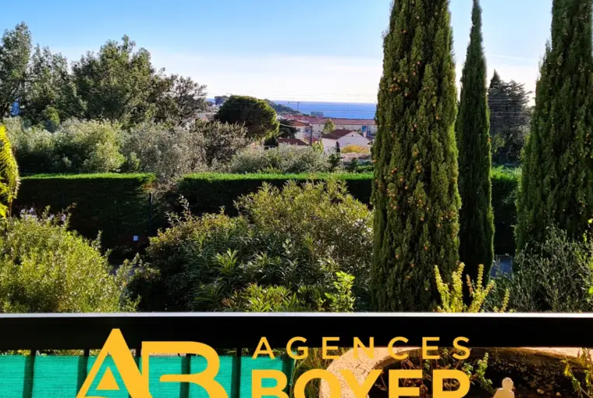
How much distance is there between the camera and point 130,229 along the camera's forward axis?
37.0 ft

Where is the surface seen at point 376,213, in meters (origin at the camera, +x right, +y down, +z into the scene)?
(0.79, 0.14, 5.74)

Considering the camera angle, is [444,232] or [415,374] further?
[444,232]

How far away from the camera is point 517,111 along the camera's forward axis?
2215 centimetres

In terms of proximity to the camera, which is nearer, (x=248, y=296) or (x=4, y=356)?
(x=4, y=356)

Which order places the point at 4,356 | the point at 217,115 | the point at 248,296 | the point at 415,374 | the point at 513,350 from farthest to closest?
1. the point at 217,115
2. the point at 248,296
3. the point at 513,350
4. the point at 415,374
5. the point at 4,356

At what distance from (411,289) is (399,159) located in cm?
124

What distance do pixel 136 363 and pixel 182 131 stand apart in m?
14.6

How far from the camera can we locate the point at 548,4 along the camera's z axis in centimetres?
641

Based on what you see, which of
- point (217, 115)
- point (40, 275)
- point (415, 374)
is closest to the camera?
point (415, 374)

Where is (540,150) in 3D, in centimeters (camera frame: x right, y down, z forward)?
(266, -54, 640)

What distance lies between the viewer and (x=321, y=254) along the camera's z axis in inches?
252

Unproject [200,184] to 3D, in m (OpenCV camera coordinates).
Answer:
(-1.90, -0.29, 11.20)

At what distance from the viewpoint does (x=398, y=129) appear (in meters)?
5.59

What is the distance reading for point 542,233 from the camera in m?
6.38

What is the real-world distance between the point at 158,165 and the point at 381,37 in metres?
10.2

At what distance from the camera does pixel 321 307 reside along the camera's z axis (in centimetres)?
450

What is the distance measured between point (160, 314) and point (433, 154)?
464cm

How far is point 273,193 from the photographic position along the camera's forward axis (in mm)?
7640

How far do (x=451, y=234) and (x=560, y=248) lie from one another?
99 cm

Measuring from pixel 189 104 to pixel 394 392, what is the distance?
88.4ft

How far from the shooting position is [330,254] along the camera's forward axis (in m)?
6.44

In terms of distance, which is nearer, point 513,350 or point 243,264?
point 513,350
